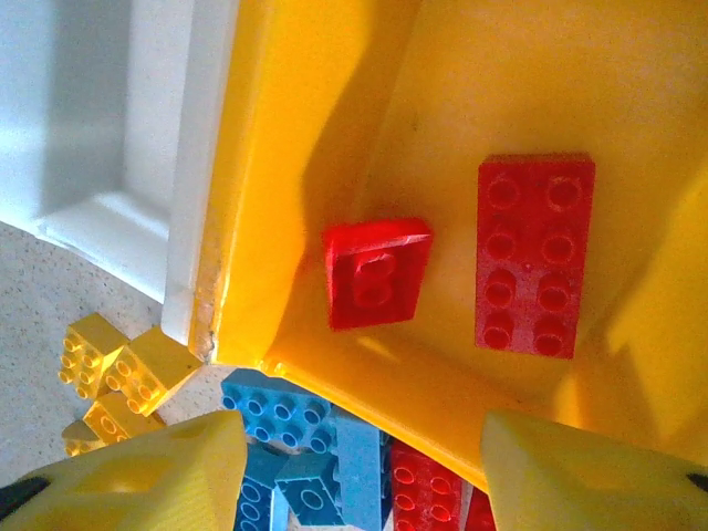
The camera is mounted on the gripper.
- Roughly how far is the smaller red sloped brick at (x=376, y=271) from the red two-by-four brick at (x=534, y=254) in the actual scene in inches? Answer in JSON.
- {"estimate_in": 1.9}
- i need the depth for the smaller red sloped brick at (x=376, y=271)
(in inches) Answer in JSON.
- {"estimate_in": 5.5}
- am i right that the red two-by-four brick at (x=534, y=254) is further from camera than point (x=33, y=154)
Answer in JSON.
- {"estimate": false}
